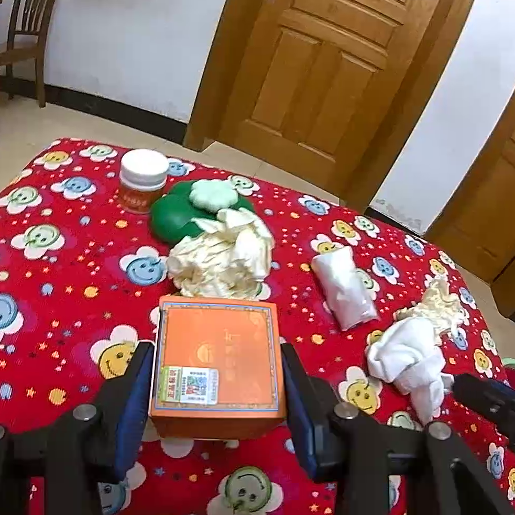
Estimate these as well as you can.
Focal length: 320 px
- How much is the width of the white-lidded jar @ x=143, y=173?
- 3.8 cm.
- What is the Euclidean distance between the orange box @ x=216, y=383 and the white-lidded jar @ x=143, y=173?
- 18.8 cm.
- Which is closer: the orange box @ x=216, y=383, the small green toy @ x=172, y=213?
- The orange box.
